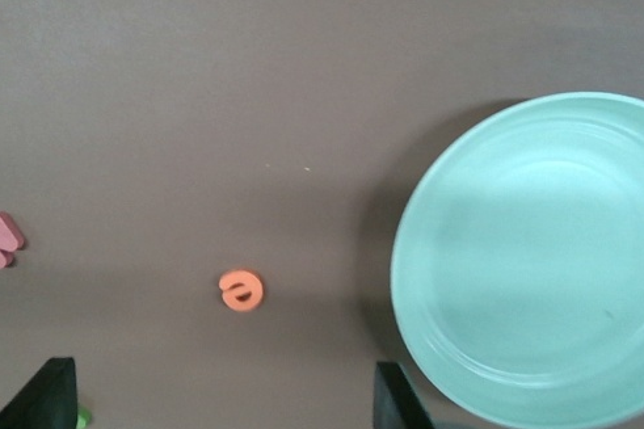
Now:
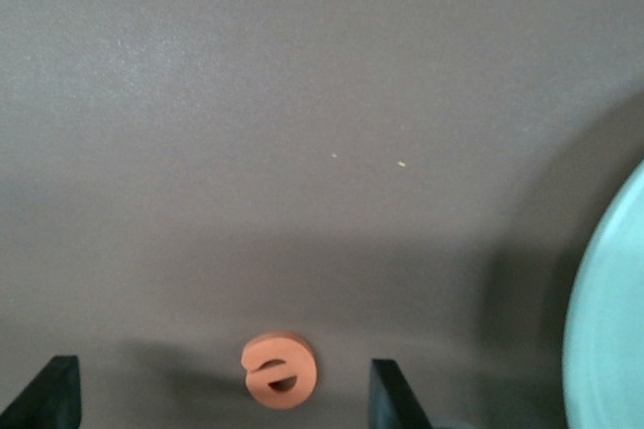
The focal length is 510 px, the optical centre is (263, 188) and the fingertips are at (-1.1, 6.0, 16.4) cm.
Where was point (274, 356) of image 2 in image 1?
[238, 281]
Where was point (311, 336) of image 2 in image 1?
[259, 268]
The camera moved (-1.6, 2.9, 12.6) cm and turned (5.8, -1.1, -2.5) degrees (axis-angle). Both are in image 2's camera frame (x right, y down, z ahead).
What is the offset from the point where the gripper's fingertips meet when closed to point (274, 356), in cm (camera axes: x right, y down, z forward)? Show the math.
In image 1: (238, 281)
Lens distortion: small
Without the rotation = (238, 281) rotated by (-5.8, 1.1, 2.5) degrees = (242, 334)
Disparity in x = 242 - 274 = -32 px
Pixels from centre = 242 - 263 = -21 px
Depth = (focal length * move right - pixels from centre * move ahead) / disparity = (510 * (-1.6) - (-21) * 12.6) / (-32) = (-816 - (-264.6)) / (-32) = -551.4 / (-32) = 17.2 cm
Right of the camera = (x - centre x) * depth / focal length = (274 - 263) * 17.2 / 510 = 0.4 cm
Down from the camera = (y - centre y) * depth / focal length = (356 - 188) * 17.2 / 510 = 5.7 cm
Offset = (right, down, depth) - fingertips = (0.4, 5.7, 17.2) - (-1.1, 6.0, 16.4) = (1.5, -0.3, 0.8) cm
If I closed now, would that point be between the fingertips? maybe
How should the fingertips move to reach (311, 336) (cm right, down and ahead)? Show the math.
In image 1: (259, 268)
Lens distortion: small
Without the rotation = (259, 268) rotated by (-5.8, 1.1, 2.5) degrees = (264, 322)
Disparity in x = 264 - 311 = -47 px
Pixels from centre = 264 - 263 = 1 px
Depth = (focal length * move right - pixels from centre * move ahead) / disparity = (510 * (-1.6) - 1 * 12.6) / (-47) = (-816 - 12.6) / (-47) = -828.6 / (-47) = 17.6 cm
Right of the camera = (x - centre x) * depth / focal length = (311 - 263) * 17.6 / 510 = 1.7 cm
Down from the camera = (y - centre y) * depth / focal length = (336 - 188) * 17.6 / 510 = 5.1 cm
Offset = (right, down, depth) - fingertips = (1.7, 5.1, 17.6) - (-1.1, 6.0, 16.4) = (2.8, -0.9, 1.2) cm
If I closed now, would that point be between the fingertips? maybe
